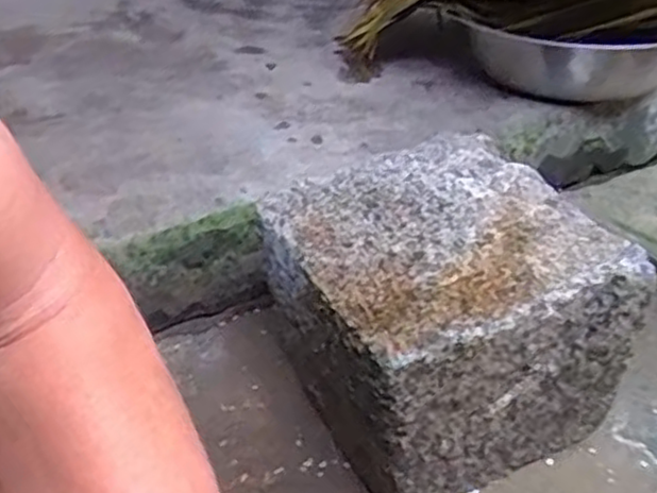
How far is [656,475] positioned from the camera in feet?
2.600

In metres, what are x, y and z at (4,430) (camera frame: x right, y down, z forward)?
(-0.117, 0.067, 0.281)

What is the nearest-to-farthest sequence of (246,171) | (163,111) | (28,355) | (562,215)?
(28,355) < (562,215) < (246,171) < (163,111)

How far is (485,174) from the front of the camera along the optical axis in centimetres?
78.5

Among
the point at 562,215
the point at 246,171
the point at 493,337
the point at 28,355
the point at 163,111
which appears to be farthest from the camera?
the point at 163,111

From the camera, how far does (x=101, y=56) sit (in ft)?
4.374

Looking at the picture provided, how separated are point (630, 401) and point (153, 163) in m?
0.668

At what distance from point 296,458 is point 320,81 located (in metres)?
0.602

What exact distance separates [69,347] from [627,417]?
28.84 inches

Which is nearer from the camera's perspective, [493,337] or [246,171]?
[493,337]

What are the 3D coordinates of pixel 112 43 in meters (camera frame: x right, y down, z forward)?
(-0.387, -0.364, 1.366)

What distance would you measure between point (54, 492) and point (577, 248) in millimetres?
533

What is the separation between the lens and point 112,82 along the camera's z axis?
3.974ft

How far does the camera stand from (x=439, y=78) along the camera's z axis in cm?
120.8

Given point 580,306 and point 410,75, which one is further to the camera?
point 410,75

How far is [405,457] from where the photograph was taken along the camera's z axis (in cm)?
67.5

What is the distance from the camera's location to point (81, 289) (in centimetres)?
29.4

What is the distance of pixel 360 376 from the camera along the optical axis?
0.646 metres

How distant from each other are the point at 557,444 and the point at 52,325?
0.614 metres

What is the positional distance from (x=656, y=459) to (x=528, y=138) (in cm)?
48.0

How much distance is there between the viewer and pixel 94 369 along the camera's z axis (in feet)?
0.928

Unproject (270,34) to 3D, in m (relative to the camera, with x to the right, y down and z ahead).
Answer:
(-0.102, -0.372, 1.339)

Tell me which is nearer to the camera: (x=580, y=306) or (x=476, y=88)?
(x=580, y=306)
